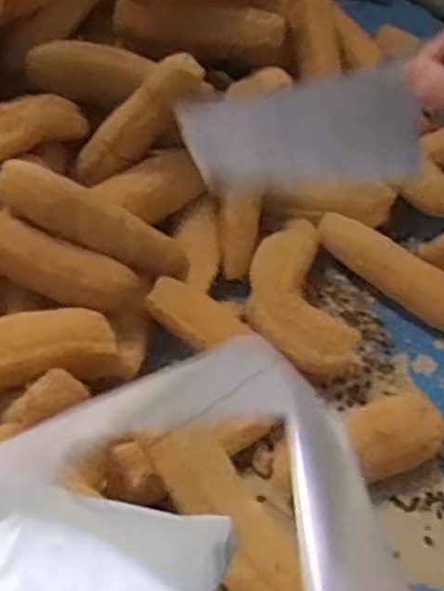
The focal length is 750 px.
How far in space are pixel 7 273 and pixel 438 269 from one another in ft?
1.916

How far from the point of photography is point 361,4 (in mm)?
1705

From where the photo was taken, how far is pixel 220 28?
113.8 cm

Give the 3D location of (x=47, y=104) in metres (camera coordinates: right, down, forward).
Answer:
(-0.229, -0.251, 0.965)

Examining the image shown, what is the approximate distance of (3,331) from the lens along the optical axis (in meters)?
0.783

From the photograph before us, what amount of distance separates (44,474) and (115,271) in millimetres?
511

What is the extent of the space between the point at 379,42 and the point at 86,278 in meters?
0.709

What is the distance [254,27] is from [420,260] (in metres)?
0.440

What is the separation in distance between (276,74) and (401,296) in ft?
1.211

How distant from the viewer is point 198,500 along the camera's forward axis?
76.4 cm

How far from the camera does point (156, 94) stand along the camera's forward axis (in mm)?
966

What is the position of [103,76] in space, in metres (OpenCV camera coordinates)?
(-0.168, -0.311, 1.042)

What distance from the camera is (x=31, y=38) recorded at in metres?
1.087

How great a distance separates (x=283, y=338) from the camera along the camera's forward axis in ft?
3.036

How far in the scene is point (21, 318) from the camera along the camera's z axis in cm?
80.1

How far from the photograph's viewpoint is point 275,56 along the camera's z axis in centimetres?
115.0

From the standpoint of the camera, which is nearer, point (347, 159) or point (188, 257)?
point (347, 159)

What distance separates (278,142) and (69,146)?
27.22 inches

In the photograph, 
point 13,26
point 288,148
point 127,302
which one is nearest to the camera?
point 288,148

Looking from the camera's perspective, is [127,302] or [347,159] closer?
[347,159]

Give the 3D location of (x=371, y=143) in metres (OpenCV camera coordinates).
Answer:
(0.083, -0.085, 0.415)

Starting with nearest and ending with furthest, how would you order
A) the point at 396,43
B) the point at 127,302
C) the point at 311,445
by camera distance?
the point at 311,445 < the point at 127,302 < the point at 396,43

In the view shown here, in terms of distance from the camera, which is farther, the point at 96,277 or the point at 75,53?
the point at 75,53
